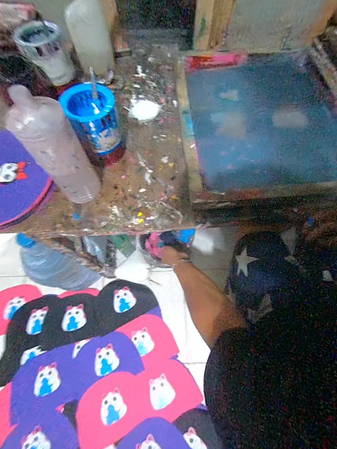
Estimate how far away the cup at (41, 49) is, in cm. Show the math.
Edge pixels: (32, 20), (56, 86)
Actual size ≈ 18.7 cm
Apparent size = √((56 - 32)² + (86 - 20)²) = 70 px
Focal length ≈ 200 px
Distance = focal length · actual size / apparent size = 200 · 18.7 / 70 = 53.4 cm
